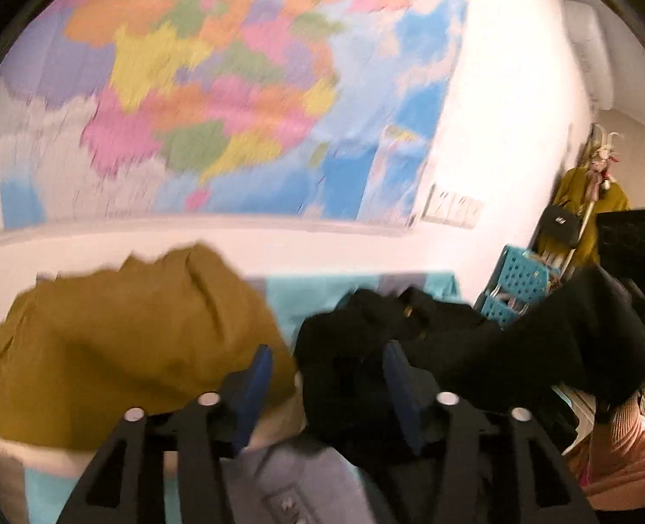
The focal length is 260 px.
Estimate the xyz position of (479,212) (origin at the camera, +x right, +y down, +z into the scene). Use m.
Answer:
(0.438, -0.145, 0.632)

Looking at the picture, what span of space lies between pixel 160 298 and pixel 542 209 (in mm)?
1411

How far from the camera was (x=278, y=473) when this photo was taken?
0.634 ft

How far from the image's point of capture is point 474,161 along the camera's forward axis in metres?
0.524

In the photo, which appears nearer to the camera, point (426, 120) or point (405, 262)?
point (426, 120)

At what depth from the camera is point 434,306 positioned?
473mm

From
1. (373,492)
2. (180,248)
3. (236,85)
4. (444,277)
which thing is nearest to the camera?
(373,492)

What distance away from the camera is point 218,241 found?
0.353m

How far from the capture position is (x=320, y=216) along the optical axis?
417 millimetres

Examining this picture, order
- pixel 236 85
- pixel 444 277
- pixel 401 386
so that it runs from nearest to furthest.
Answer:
pixel 401 386 < pixel 236 85 < pixel 444 277

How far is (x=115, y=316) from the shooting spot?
18.3cm

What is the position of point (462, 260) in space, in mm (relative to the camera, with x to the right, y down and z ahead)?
(419, -10, 706)

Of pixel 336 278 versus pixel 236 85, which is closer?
pixel 236 85

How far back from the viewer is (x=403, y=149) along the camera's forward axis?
16.80 inches

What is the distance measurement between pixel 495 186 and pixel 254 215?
2.172 ft

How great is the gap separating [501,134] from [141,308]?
822 millimetres

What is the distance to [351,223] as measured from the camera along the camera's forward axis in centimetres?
45.3

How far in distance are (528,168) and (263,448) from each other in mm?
1042

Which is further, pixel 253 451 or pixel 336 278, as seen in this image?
pixel 336 278

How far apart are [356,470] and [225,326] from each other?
20.4 cm

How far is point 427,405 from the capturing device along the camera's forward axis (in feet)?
0.230

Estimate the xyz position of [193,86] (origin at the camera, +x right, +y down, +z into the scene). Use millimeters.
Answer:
(-154, -215, 236)

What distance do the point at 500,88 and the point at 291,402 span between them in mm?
789
